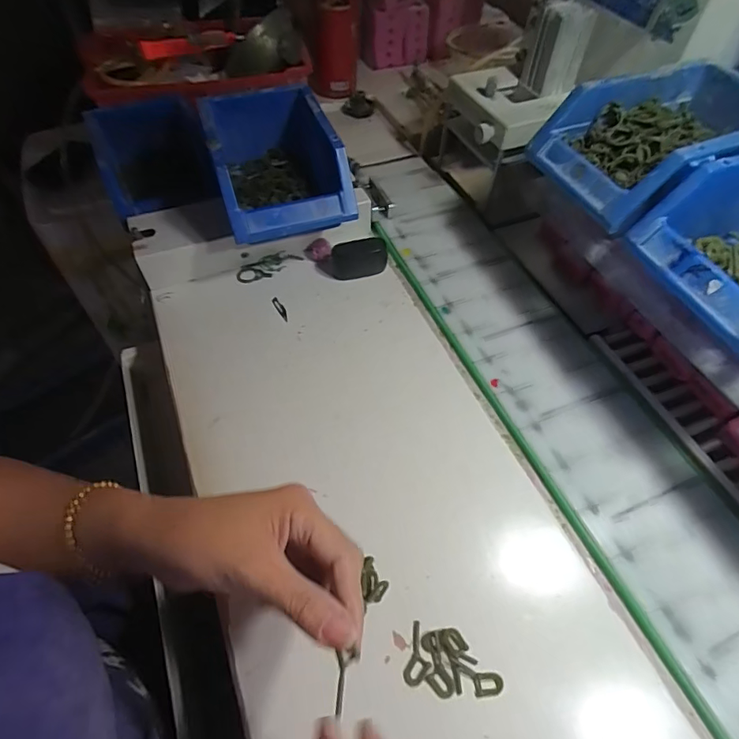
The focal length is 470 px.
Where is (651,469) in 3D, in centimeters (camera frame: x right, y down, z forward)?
(23.0, 8.2, 38.6)

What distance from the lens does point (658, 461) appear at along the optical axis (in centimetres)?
39.1

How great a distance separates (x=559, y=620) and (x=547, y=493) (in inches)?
20.20

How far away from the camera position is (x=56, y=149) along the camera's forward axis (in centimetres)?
73.3

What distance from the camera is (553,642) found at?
2.505ft

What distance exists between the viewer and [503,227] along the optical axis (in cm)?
57.7

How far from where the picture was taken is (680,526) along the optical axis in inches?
14.10

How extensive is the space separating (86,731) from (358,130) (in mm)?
782

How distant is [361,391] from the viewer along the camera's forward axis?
2.350 ft

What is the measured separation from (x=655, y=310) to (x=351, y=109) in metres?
0.613

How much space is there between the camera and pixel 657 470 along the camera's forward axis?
38.6 centimetres

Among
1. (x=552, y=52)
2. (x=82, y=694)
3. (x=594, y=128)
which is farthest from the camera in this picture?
(x=552, y=52)

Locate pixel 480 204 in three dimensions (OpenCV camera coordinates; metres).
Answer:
(0.136, -0.203, 0.581)

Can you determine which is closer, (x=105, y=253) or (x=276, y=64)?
(x=276, y=64)

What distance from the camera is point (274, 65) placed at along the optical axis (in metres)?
0.648

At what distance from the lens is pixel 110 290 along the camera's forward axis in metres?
0.712

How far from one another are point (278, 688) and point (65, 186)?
73.8cm

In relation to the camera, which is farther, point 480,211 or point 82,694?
point 480,211

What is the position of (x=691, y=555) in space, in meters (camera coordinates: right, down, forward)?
(0.234, 0.135, 0.345)

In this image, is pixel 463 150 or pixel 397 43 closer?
pixel 463 150

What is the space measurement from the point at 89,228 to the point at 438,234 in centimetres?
50.9

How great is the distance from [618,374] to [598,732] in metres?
0.597

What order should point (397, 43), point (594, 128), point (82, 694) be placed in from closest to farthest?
1. point (82, 694)
2. point (594, 128)
3. point (397, 43)
